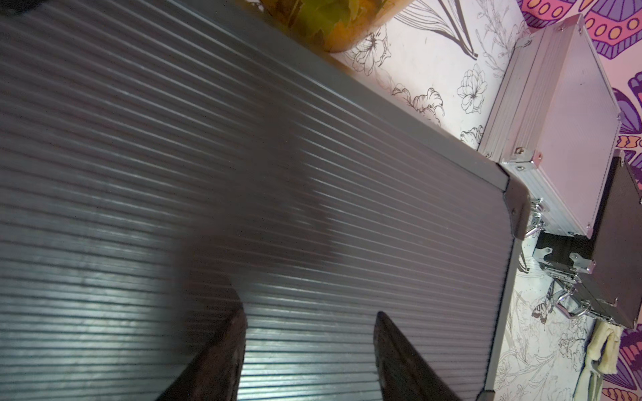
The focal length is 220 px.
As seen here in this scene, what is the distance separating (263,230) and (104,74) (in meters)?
0.074

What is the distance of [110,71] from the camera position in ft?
0.246

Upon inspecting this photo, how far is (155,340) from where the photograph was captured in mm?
84

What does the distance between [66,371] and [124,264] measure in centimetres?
3.4

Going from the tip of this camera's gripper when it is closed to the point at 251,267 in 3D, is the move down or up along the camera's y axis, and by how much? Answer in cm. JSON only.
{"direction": "up", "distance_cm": 2.2}

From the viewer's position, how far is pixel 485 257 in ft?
0.542

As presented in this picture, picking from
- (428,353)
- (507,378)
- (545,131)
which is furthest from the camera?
(507,378)

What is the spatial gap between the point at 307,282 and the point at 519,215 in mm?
182

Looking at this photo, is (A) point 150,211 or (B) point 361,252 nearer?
(A) point 150,211

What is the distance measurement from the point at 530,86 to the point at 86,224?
1.480ft

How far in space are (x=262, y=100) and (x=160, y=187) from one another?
5.1cm

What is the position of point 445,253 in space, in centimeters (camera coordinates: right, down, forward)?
(8.9, 3.5, 14.9)

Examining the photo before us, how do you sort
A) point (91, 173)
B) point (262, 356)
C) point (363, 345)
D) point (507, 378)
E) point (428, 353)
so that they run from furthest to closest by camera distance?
point (507, 378) > point (428, 353) > point (363, 345) > point (262, 356) > point (91, 173)

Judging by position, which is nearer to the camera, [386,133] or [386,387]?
[386,387]

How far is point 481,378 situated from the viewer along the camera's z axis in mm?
178

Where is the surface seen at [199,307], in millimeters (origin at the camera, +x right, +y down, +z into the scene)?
(-45, 41, 89)

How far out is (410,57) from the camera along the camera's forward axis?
25.5cm

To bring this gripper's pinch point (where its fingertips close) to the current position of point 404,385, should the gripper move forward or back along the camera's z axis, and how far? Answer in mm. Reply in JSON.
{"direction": "back", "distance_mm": 29}

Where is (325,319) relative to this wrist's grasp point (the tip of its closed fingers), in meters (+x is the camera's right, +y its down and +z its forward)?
(0.007, 0.008, 0.018)

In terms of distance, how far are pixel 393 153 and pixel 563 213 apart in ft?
1.134

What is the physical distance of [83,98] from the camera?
0.239ft

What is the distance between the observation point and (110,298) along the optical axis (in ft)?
0.255

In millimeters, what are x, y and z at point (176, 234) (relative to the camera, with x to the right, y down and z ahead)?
(-51, 14, 86)

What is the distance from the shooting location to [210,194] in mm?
89

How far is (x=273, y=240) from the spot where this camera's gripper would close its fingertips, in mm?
37

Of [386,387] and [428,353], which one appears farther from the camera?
[428,353]

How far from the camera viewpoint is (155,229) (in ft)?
0.271
